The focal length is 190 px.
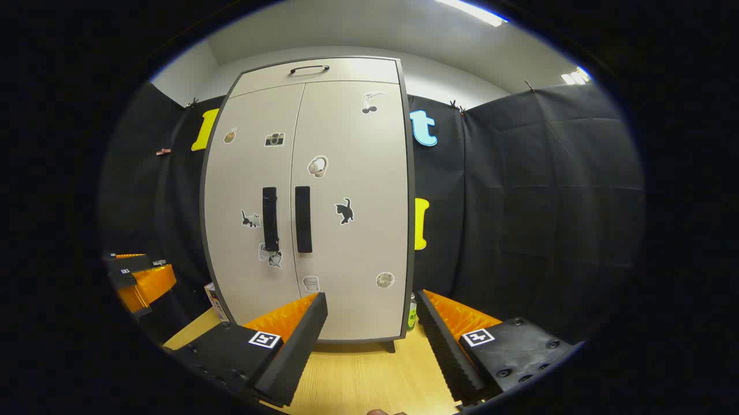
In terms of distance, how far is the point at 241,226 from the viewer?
0.351m

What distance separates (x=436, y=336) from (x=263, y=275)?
423mm

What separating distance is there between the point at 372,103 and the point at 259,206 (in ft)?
1.242

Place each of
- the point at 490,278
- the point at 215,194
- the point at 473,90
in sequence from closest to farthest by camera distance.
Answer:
the point at 215,194 < the point at 490,278 < the point at 473,90

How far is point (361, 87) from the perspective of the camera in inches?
14.54

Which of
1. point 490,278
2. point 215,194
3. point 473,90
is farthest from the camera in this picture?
point 473,90

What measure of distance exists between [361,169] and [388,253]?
0.710ft

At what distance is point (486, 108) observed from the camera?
76.8cm

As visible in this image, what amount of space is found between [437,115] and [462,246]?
3.005 feet

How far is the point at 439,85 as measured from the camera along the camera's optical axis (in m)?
1.009

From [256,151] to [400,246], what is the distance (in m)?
0.417

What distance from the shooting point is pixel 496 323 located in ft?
0.234

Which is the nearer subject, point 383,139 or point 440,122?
point 383,139

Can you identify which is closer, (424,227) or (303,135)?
(303,135)

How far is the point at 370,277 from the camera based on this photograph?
0.398m

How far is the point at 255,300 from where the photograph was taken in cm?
37.1

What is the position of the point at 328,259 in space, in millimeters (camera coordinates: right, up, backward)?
(-92, -116, -383)

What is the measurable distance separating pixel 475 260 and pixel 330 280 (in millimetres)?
799

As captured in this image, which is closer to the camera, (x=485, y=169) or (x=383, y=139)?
(x=383, y=139)

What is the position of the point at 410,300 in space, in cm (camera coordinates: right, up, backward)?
(10.1, -25.7, -41.6)

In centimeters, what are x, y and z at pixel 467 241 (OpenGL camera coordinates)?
(52.5, -18.0, -89.5)

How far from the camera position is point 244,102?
1.075ft

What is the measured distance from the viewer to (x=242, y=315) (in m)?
0.370
